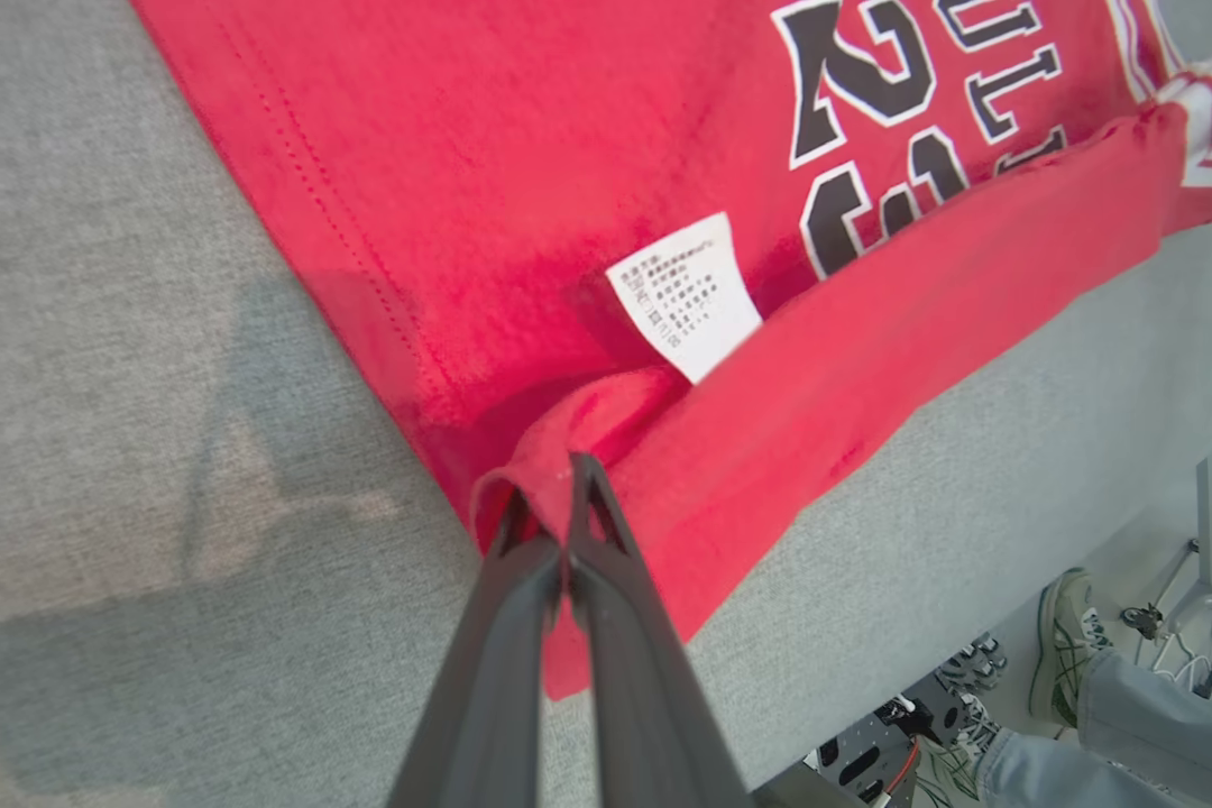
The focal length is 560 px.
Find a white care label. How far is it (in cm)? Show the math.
Pixel: (685, 292)
Edge pixels: (663, 239), (725, 357)
Span in the image = sqrt((725 - 663)^2 + (357 - 239)^2) = 133 px
Physical span: about 3.2 cm
Depth = focal length * physical span / span in the image = 560 * 3.2 / 133 = 13.5 cm
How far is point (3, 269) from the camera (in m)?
0.10
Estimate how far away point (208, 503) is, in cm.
12.0
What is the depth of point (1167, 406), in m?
0.31
